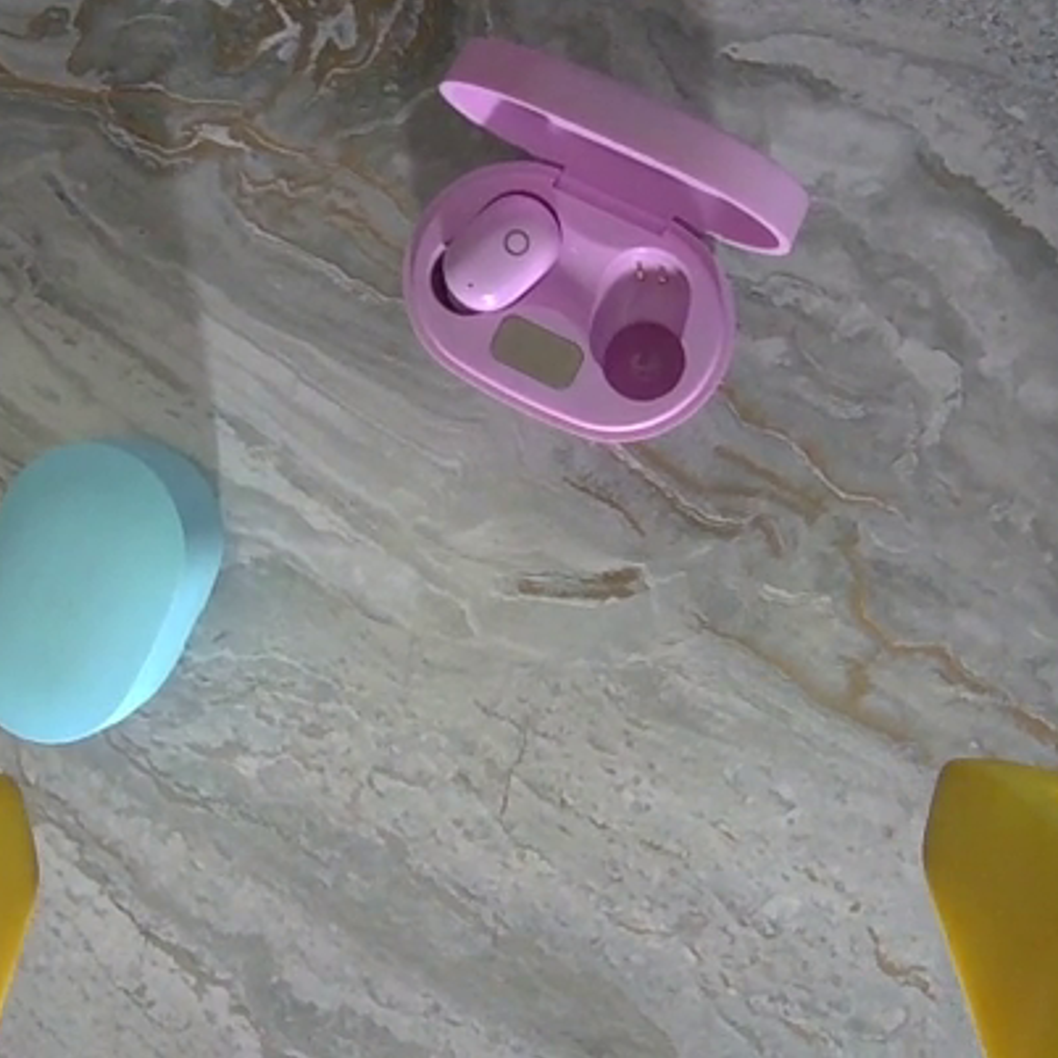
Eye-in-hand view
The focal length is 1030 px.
distance the pink case at (614, 348) and the pink earbud at (503, 251)
Give it in m. I get 0.03 meters.
Longest side of the pink earbud — how long? Give it in m. close to 0.02 meters
Determine whether the pink case is narrower than 0.1 meters. yes
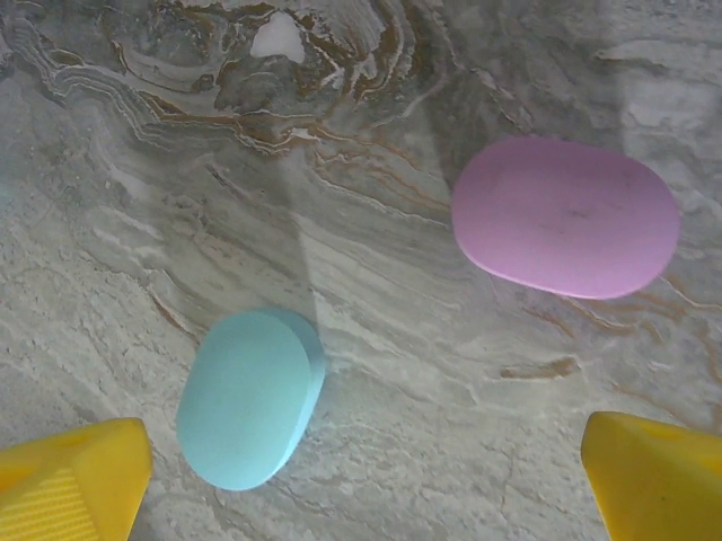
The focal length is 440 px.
Longest side of the pink oval case — how long? Give it in m. close to 0.06 meters
Determine whether the pink oval case is narrower than 0.063 meters. yes
